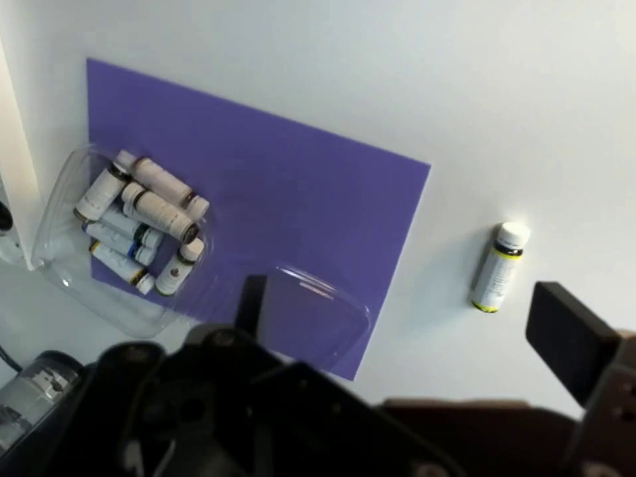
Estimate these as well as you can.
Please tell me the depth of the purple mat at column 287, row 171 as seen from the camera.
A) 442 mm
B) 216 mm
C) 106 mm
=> A)
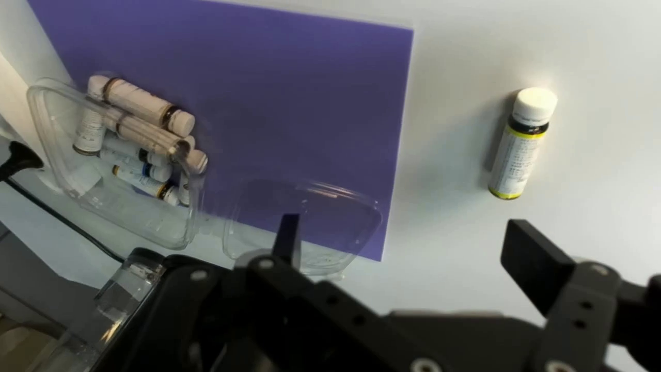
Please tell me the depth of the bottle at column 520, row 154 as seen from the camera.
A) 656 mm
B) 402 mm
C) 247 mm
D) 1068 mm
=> C)
